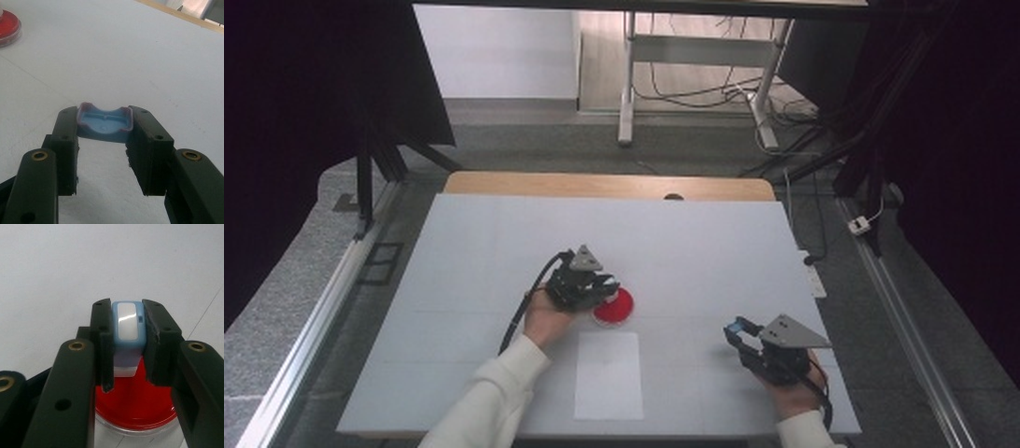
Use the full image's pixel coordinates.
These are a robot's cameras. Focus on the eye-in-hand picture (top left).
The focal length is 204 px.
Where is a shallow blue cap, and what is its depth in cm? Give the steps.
Pixel: (104, 122)
Edges: (77, 119), (132, 126)
Size in pixels = √((132 − 77)² + (126 − 119)²) = 55 px
True size ≈ 2.2 cm
Depth = focal length × true size ÷ size in pixels = 204 × 2.2 ÷ 55 = 8.2 cm
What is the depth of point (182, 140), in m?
0.174
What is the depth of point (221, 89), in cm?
23.2
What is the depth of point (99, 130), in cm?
8.1
